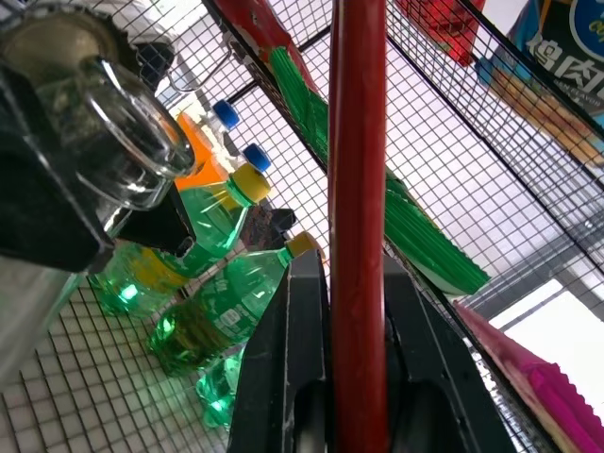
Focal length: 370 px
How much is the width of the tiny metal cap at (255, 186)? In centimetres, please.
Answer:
1.8
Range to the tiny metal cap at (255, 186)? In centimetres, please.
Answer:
27.2
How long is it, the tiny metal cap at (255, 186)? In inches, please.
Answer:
1.1
